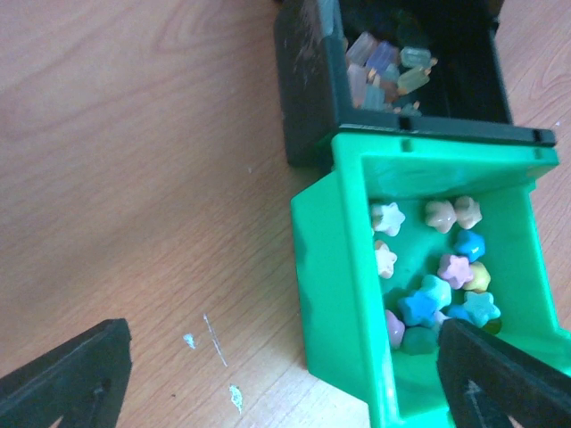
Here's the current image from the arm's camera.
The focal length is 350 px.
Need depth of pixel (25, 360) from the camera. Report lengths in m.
0.152 meters.
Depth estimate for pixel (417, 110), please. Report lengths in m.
0.265 meters.
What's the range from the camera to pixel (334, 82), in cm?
14.6 centimeters.
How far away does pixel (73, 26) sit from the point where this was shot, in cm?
18.8 centimeters.
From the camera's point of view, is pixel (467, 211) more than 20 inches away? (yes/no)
No.
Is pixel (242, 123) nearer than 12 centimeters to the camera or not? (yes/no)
No.
